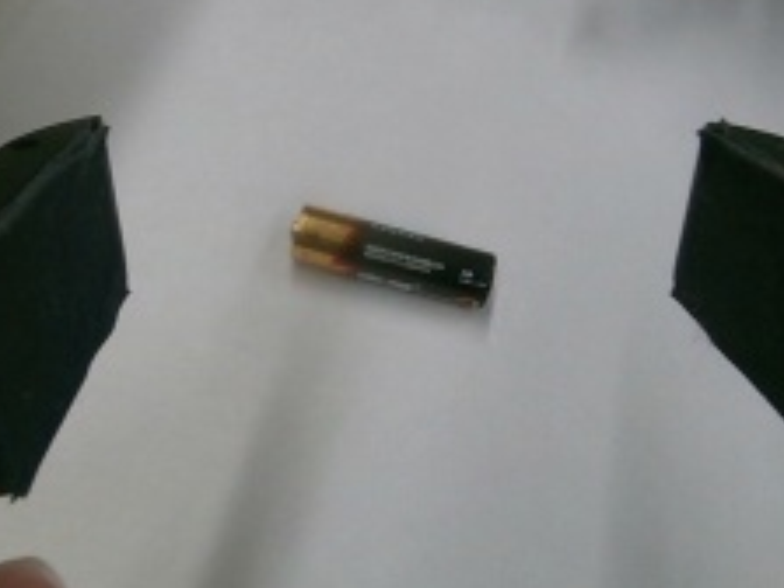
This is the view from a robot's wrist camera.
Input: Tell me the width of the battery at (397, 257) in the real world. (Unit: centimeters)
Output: 1.3 centimeters
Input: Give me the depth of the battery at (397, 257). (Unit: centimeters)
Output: 17.9 centimeters
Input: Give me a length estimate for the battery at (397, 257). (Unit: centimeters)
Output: 4.9 centimeters
